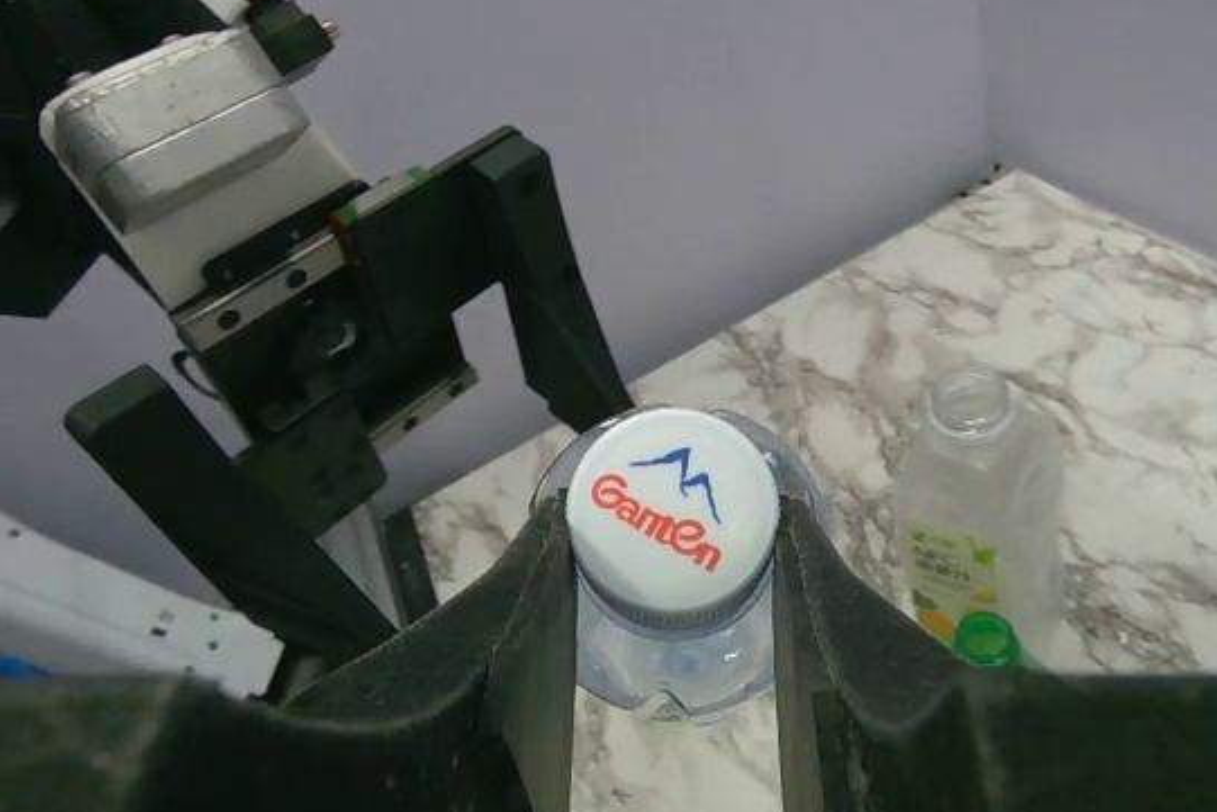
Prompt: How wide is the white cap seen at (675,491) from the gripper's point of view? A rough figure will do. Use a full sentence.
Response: The real-world width of the white cap seen at (675,491) is close to 0.03m.

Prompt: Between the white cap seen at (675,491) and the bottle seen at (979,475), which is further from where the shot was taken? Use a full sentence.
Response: Of the two, the bottle seen at (979,475) and the white cap seen at (675,491), the farther is the bottle.

